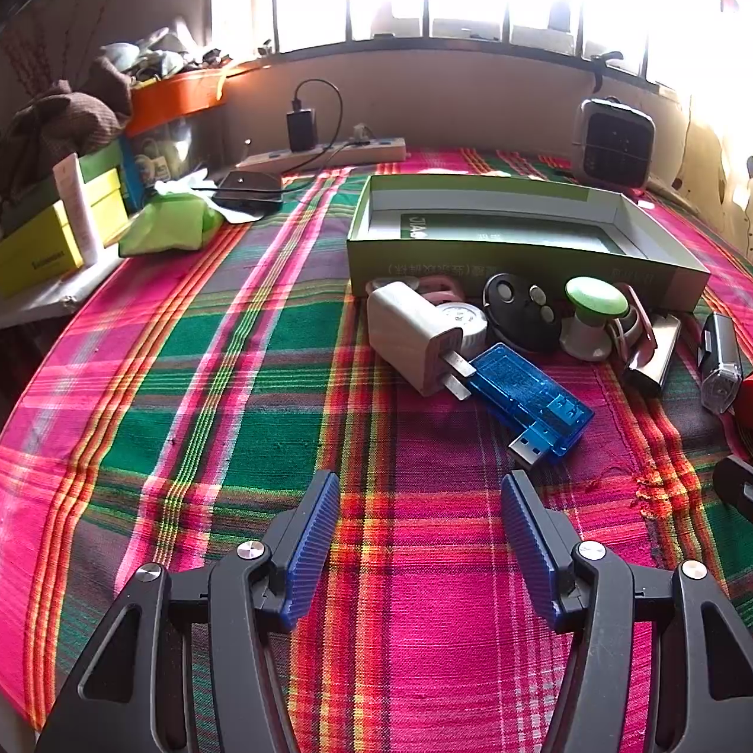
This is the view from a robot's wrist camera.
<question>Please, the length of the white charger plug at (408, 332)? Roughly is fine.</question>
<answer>Approximately 5 centimeters</answer>
